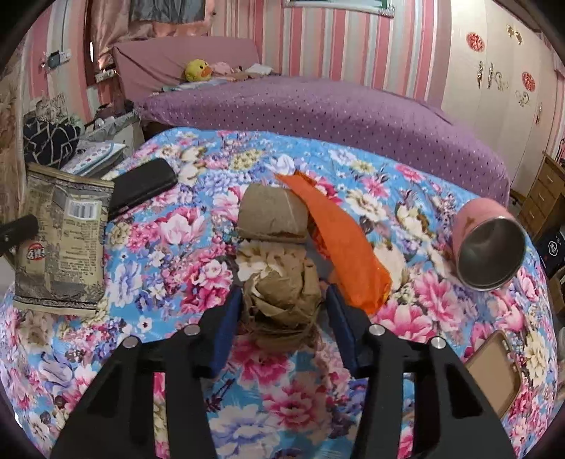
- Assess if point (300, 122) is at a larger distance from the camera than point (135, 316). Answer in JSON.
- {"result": true}
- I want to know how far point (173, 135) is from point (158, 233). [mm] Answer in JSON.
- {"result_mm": 271}
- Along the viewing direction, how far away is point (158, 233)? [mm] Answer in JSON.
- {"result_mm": 184}
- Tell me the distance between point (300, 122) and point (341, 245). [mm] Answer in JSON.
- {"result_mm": 774}
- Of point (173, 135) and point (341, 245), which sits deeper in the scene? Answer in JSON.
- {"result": "point (173, 135)"}
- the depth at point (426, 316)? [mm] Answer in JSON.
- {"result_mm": 129}
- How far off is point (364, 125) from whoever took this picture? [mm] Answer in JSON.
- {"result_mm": 696}
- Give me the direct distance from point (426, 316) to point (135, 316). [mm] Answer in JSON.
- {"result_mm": 218}
